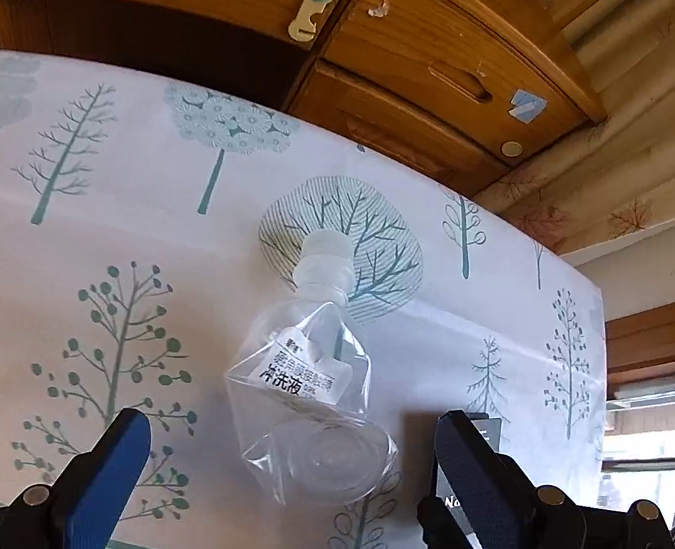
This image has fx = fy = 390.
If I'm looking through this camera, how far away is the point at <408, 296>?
0.22 m
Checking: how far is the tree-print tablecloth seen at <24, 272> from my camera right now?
0.13 m
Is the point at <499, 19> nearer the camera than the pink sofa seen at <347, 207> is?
pink sofa not found
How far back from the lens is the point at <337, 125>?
0.52 m
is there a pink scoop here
no
